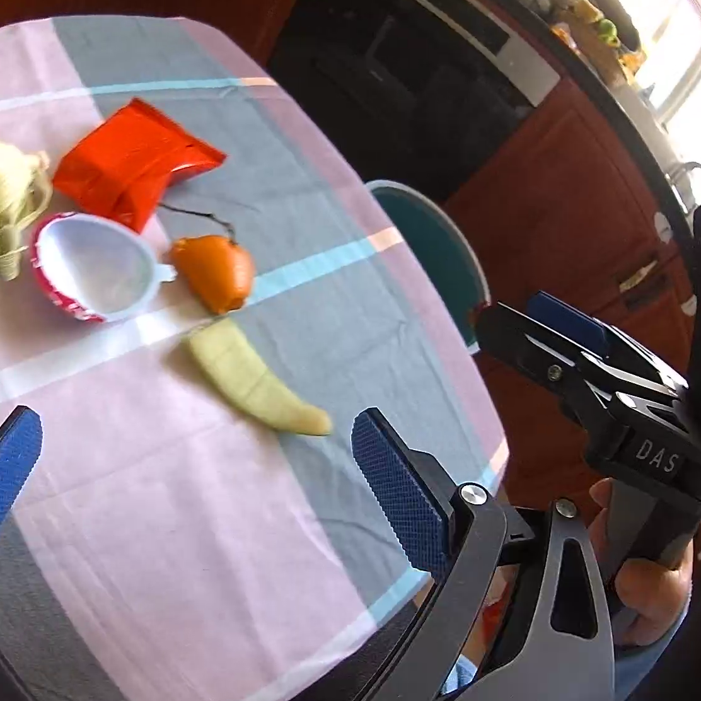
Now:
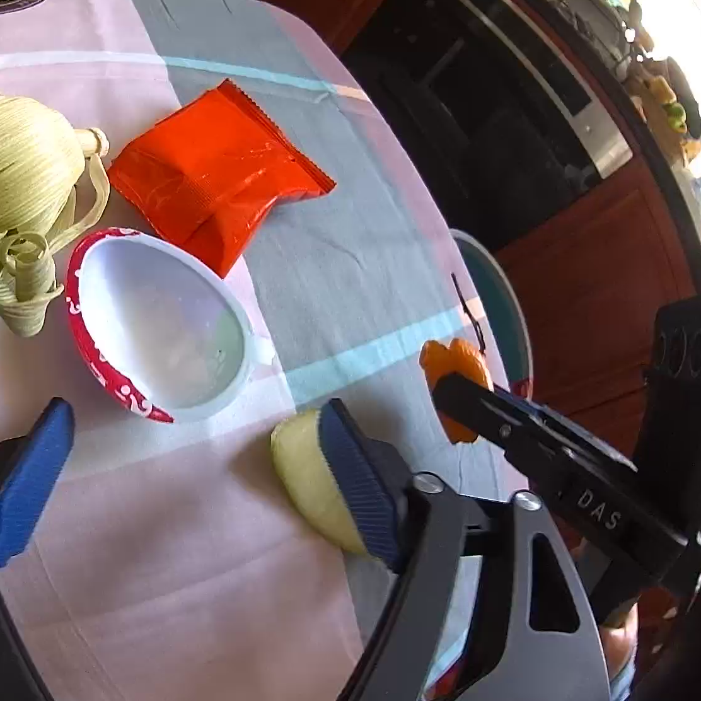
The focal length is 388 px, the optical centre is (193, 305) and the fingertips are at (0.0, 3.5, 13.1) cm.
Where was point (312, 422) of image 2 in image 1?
[222, 327]
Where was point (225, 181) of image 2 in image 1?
[132, 169]
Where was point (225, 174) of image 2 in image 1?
[132, 165]
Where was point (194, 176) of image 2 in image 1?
[109, 170]
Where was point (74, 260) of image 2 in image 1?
[33, 236]
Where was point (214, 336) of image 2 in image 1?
[136, 273]
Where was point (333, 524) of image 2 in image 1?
[258, 404]
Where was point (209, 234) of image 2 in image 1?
[125, 206]
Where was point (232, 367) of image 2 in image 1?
[145, 287]
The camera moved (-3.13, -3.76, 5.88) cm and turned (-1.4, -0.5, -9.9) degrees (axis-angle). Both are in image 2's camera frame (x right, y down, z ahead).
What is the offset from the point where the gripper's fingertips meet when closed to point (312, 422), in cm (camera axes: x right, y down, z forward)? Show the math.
In image 1: (222, 327)
Lens distortion: too large to triangulate
Estimated depth ≈ 14.3 cm
Right of the camera ≈ 4.7 cm
Down from the camera ≈ 4.6 cm
Offset = (right, down, depth) - fingertips = (4.7, 4.6, 14.3) - (0.0, 3.5, 13.1) = (4.7, 1.1, 1.2) cm
Between the fingers? maybe
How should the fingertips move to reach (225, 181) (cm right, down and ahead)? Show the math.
In image 1: (132, 169)
Lens distortion: small
With the camera's turn undone = (132, 169) rotated by (1.4, 0.5, 9.9) degrees = (160, 150)
Shift in x = 160 - 225 = -65 px
Pixels from centre = 160 - 193 = -33 px
Depth = (focal length * move right - pixels from centre * move ahead) / shift = (388 * (-3.13) - (-33) * 5.88) / (-65) = (-1214.44 - (-194.04)) / (-65) = -1020.4 / (-65) = 15.7 cm
Right of the camera ≈ 1.4 cm
Down from the camera ≈ -5.2 cm
Offset = (right, down, depth) - fingertips = (1.4, -5.2, 15.7) - (0.0, 3.5, 13.1) = (1.4, -8.7, 2.6) cm
Between the fingers? no
